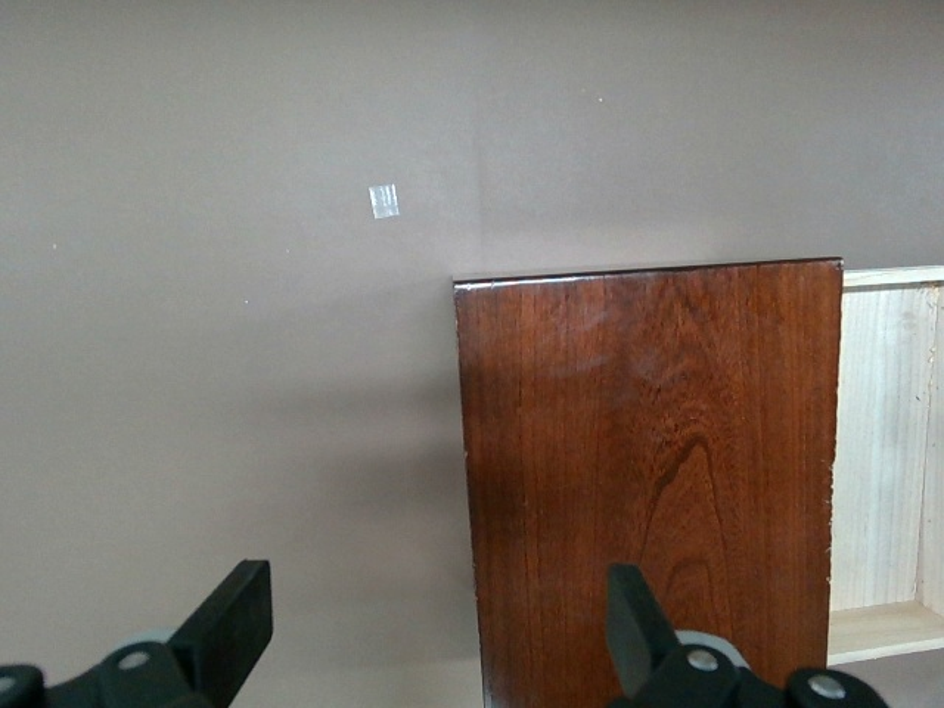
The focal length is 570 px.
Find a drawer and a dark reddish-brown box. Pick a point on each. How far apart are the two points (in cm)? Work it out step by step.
Drawer: at (887, 443), depth ≈ 50.2 cm
Dark reddish-brown box: at (649, 472), depth ≈ 38.5 cm
Difference in the image plane ≈ 24.7 cm
Depth difference = 50.2 − 38.5 = 11.7 cm
Total distance = √(difference in the image plane² + depth difference²) = √(24.7² + 11.7²) = 27.3 cm
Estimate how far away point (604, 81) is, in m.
0.54
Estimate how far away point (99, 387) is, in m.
0.56
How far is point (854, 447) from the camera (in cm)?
50.2
